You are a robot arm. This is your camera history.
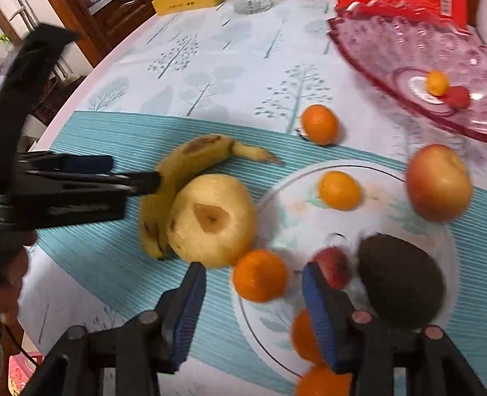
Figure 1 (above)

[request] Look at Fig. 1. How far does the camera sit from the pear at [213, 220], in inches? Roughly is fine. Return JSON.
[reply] {"answer_in": 7}
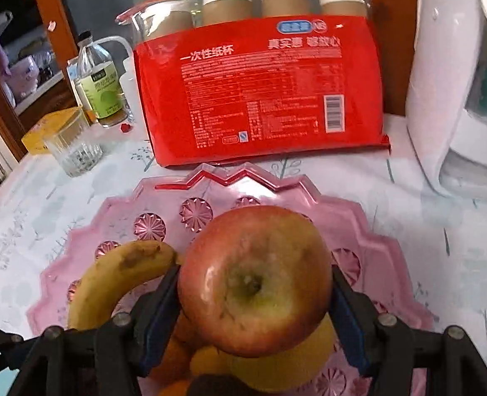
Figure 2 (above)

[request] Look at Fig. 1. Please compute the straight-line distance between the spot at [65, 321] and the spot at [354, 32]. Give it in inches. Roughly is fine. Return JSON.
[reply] {"answer_in": 19}
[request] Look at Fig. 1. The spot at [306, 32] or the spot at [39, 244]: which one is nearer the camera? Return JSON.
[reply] {"answer": "spot at [39, 244]"}
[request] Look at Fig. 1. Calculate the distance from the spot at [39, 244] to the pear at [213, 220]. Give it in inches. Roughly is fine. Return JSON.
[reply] {"answer_in": 11}
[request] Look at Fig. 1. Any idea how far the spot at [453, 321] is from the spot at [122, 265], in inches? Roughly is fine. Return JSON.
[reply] {"answer_in": 12}
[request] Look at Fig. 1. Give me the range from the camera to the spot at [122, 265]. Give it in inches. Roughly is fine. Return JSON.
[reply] {"answer_in": 9}
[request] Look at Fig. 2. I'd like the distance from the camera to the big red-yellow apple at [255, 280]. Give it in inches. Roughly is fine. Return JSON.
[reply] {"answer_in": 3}
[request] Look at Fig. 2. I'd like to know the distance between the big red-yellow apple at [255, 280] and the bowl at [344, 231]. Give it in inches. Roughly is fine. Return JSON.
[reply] {"answer_in": 4}
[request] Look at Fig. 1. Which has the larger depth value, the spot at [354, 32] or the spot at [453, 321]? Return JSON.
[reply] {"answer": "spot at [354, 32]"}
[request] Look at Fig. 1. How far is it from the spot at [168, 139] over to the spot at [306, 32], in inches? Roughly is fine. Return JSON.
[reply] {"answer_in": 11}
